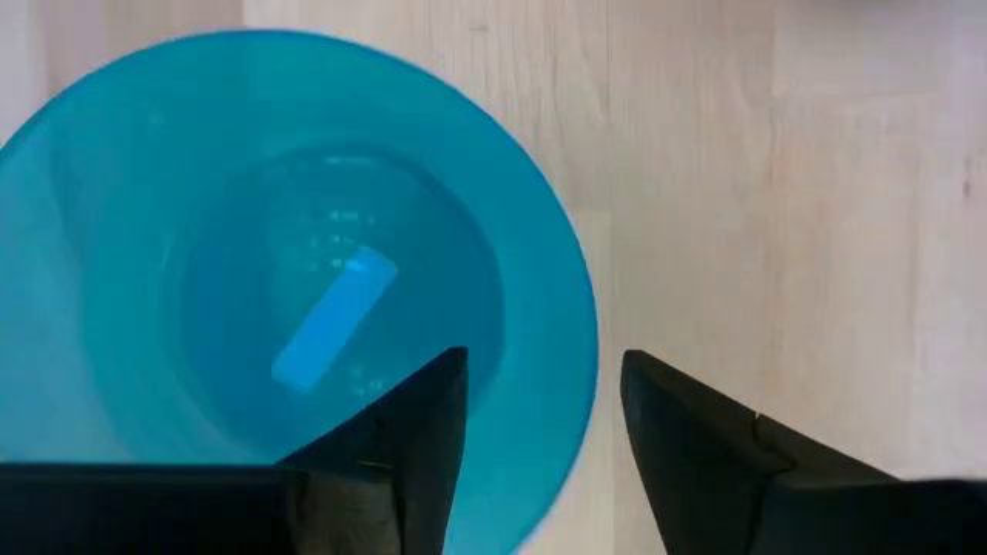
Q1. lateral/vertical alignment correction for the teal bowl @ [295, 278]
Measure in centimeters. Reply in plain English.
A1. I'd say 6.5 cm left and 1.0 cm up.

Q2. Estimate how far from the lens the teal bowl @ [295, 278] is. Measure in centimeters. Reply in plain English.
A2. Close to 13.6 cm.

